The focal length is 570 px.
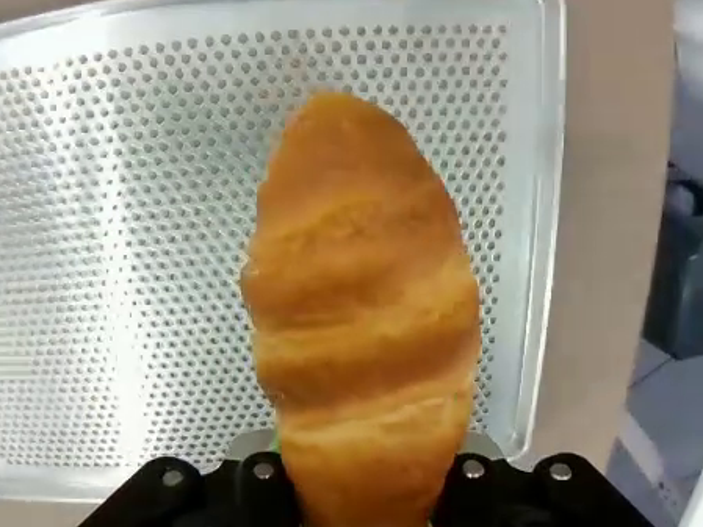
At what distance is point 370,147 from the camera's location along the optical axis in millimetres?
100

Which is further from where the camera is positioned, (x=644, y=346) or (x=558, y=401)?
(x=644, y=346)

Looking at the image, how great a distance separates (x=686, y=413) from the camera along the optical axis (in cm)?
163.6

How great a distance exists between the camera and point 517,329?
339 mm

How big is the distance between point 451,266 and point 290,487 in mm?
52

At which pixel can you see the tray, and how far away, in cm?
(46, 246), 28.4 cm

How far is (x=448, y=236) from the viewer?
104mm

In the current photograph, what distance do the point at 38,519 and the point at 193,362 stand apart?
215mm

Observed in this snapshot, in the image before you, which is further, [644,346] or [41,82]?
[644,346]

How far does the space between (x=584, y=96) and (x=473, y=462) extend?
0.248 metres

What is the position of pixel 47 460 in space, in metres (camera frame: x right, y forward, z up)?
(-0.211, 0.341, -0.139)

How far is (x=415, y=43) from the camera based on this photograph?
269 mm

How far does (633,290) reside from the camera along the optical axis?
34.2cm

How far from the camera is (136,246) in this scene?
29.1 cm

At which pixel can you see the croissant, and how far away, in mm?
(360,324), 98 mm

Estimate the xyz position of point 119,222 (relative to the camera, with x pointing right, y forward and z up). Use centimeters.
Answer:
(-12.3, 28.4, 2.1)

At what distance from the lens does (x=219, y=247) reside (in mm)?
297

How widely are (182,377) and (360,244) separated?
26.1cm

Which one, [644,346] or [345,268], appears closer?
[345,268]
